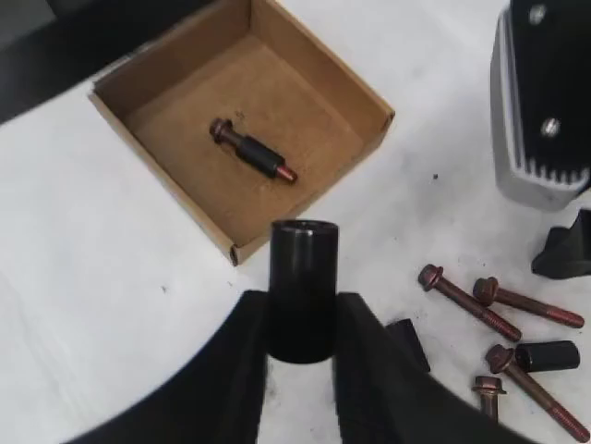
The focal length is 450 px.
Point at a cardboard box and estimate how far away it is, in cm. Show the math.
Location: (323, 69)
Opposite edges: (161, 181), (320, 40)
Span in pixels = √((320 − 161)² + (181 − 40)²) = 213 px
Actual span ≈ 15.7 cm
Distance = focal length × actual span ÷ span in pixels = 450 × 15.7 ÷ 213 = 33.2 cm
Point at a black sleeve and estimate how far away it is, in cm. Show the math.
Location: (304, 278)
Opposite edges: (268, 291), (335, 293)
Span in pixels = √((335 − 268)² + (293 − 291)²) = 67 px
Actual span ≈ 1.7 cm
Distance = focal length × actual span ÷ span in pixels = 450 × 1.7 ÷ 67 = 11.4 cm
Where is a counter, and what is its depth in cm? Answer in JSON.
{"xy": [112, 306], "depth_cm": 30.1}
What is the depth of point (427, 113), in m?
0.373
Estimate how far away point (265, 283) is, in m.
0.313
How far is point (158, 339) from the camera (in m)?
0.295
